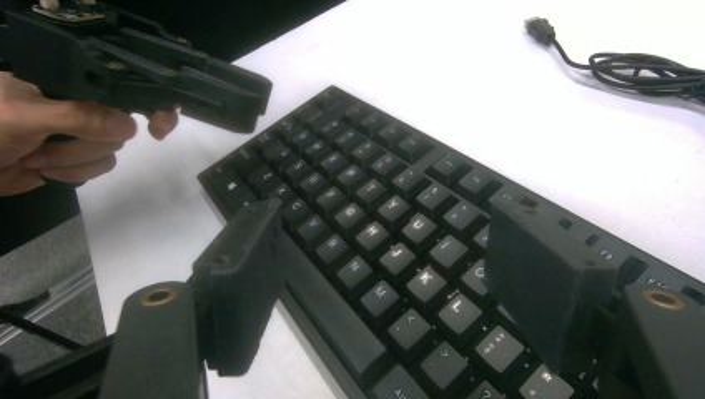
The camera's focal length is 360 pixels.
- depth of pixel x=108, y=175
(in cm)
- 31.3 cm
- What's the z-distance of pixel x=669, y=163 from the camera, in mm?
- 195 mm
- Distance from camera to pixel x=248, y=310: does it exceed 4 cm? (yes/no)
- Yes
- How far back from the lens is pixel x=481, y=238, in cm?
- 16.6 cm
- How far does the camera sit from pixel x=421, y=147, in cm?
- 21.5 cm
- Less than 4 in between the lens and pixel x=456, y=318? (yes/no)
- No
